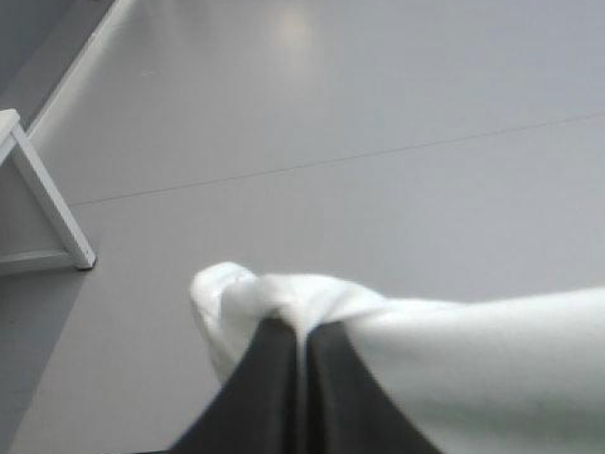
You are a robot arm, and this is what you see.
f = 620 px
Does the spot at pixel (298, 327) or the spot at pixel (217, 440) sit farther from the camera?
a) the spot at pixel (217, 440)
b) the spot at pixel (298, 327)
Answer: b) the spot at pixel (298, 327)
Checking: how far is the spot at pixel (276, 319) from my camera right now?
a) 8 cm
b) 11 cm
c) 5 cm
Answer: b) 11 cm
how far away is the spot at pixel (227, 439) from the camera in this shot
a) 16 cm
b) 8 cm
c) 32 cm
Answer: b) 8 cm
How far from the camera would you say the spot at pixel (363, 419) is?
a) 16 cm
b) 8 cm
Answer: b) 8 cm
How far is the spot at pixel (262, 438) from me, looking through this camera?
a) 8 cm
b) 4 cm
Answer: a) 8 cm
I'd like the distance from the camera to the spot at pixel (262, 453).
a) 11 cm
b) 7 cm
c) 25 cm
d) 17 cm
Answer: b) 7 cm
